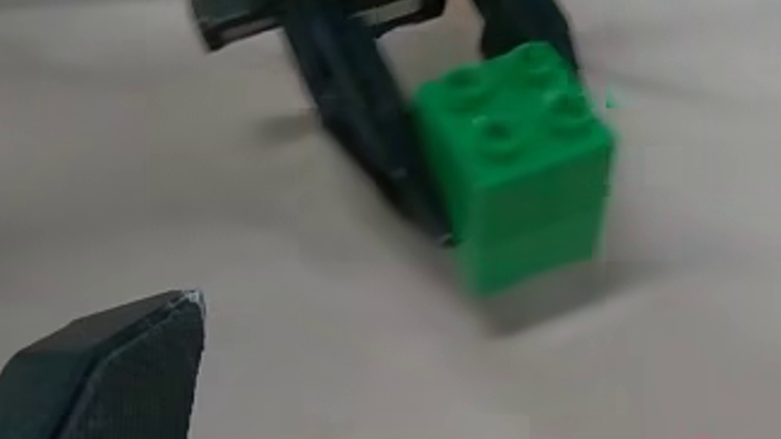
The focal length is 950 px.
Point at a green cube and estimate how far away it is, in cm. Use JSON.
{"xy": [518, 149], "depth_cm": 18.8}
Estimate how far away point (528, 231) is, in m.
0.20
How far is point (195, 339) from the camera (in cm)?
9.7
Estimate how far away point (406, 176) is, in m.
0.20
